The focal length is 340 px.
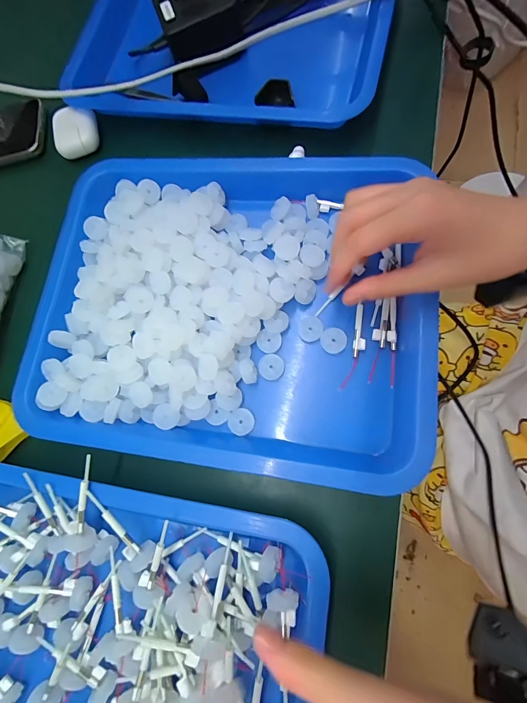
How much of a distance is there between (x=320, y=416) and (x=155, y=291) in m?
0.17

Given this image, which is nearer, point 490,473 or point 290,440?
point 290,440

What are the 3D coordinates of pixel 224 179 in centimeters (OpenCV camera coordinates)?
(-3.5, -15.8, 30.3)

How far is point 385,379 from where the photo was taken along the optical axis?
0.869ft

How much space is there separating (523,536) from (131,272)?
0.45 meters

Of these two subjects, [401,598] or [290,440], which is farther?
[401,598]

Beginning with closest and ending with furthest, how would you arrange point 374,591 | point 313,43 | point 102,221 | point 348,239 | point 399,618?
point 348,239 → point 374,591 → point 102,221 → point 313,43 → point 399,618

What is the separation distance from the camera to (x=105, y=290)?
0.951 feet

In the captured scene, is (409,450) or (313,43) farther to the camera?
(313,43)

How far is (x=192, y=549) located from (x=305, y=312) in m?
0.20

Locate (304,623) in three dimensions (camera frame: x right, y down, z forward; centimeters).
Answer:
(2.6, 16.9, 21.3)

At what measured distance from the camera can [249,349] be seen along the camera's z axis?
0.28 m

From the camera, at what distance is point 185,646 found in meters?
0.22

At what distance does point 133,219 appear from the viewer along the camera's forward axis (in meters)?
0.30

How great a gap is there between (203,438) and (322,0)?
0.46 m

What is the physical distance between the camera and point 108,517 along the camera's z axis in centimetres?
25.1

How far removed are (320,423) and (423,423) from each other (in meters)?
0.07

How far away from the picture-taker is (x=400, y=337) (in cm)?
26.5

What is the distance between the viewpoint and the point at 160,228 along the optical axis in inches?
11.48

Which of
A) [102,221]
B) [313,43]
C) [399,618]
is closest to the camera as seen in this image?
[102,221]

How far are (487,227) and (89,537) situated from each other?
13.17 inches

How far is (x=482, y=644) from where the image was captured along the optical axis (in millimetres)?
199

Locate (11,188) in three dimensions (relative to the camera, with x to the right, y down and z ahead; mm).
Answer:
(-290, -188, 384)
